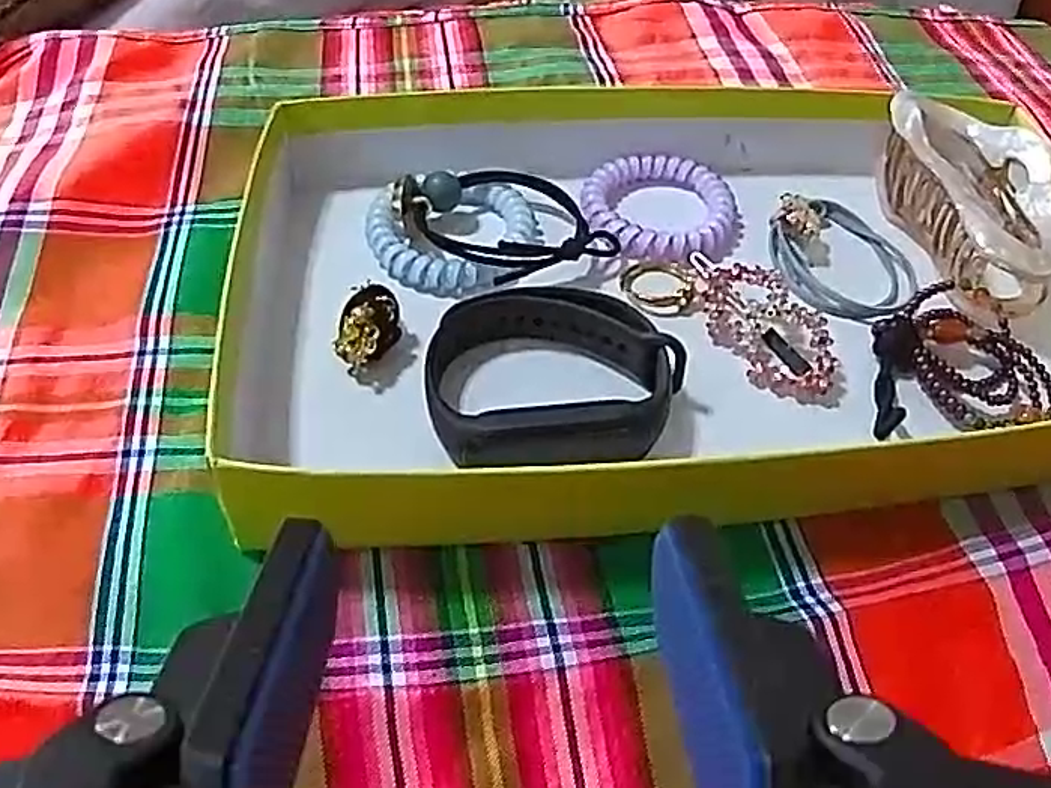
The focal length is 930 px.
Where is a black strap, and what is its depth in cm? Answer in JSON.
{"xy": [542, 433], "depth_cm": 21.4}
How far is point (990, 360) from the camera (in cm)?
25.3
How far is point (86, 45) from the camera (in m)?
0.365
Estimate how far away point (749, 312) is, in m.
0.266
